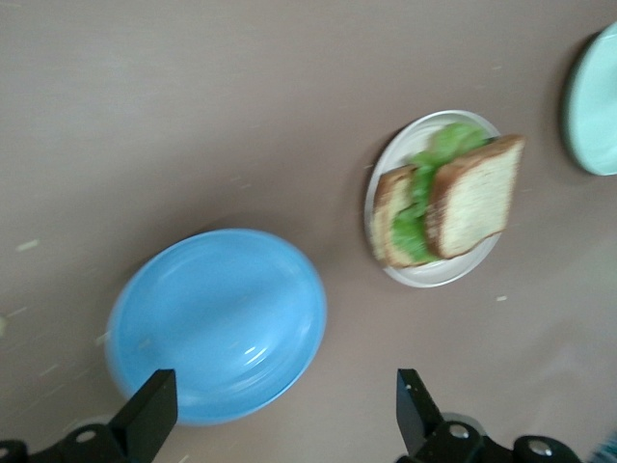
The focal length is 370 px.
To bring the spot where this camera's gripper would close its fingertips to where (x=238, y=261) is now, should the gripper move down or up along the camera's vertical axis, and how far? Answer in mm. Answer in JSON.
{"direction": "up", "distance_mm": 37}

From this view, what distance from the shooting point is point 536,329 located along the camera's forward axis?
1.921 ft

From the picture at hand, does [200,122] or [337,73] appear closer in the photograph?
[200,122]

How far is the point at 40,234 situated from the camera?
30.0 centimetres

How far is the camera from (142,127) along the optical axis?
0.31 m

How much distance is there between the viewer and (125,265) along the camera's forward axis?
0.33m

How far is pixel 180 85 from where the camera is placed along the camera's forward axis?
31.3cm

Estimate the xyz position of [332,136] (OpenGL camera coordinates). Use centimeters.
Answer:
(2.1, 10.0, -37.8)

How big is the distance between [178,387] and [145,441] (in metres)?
0.27

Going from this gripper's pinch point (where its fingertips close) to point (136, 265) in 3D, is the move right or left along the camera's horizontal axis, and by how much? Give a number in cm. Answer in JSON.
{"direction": "left", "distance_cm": 14.7}

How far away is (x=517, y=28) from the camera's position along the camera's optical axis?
0.43 m

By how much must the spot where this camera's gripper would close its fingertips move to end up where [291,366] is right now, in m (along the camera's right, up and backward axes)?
(-0.011, -0.080, -0.243)

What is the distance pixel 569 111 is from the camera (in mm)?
479

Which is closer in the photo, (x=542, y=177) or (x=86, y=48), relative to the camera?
(x=86, y=48)

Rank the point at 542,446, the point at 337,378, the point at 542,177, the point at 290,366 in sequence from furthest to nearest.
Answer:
the point at 542,177 → the point at 337,378 → the point at 290,366 → the point at 542,446

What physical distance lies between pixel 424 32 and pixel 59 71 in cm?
34.0

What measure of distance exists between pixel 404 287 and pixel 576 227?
0.31 metres

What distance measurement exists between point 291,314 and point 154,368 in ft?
0.47

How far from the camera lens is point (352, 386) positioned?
1.532 feet

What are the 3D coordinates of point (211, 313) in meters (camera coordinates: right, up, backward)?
(-0.098, -0.077, -0.366)

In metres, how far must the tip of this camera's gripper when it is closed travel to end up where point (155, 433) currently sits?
0.06

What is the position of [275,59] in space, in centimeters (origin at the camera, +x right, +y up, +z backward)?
(-3.3, 16.0, -33.8)

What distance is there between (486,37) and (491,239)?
0.24 m

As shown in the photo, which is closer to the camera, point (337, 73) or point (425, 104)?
point (337, 73)

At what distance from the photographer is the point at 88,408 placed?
0.35 m

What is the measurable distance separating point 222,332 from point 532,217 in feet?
1.45

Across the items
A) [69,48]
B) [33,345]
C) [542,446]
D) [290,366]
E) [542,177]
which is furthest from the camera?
[542,177]
